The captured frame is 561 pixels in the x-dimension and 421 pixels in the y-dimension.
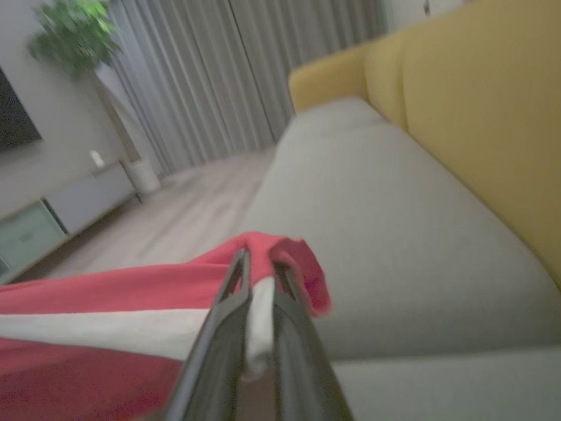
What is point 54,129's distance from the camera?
2.470 meters

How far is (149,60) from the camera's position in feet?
11.006

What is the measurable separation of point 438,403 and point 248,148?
3.566m

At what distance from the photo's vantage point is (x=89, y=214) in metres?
2.260

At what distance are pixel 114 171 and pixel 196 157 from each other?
127.2cm

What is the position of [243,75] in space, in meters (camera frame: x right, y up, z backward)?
(-0.419, 1.502, -3.299)

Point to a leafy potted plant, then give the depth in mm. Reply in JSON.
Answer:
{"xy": [74, 29], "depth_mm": 2549}

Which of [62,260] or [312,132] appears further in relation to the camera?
[62,260]

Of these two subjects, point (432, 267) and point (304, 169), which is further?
point (304, 169)

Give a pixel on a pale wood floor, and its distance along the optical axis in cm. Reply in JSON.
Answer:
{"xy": [184, 222], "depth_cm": 199.8}

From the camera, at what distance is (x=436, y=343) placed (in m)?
0.390

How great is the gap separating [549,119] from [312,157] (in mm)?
754

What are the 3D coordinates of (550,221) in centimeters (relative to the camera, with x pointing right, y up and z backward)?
(38.3, -1.6, -42.8)

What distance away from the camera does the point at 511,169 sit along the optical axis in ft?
1.697

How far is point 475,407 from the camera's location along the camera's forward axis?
0.241m

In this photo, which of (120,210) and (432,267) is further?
(120,210)

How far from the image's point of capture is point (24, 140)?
2.140 m

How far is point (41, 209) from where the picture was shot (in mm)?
1891

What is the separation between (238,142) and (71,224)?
2.116 metres
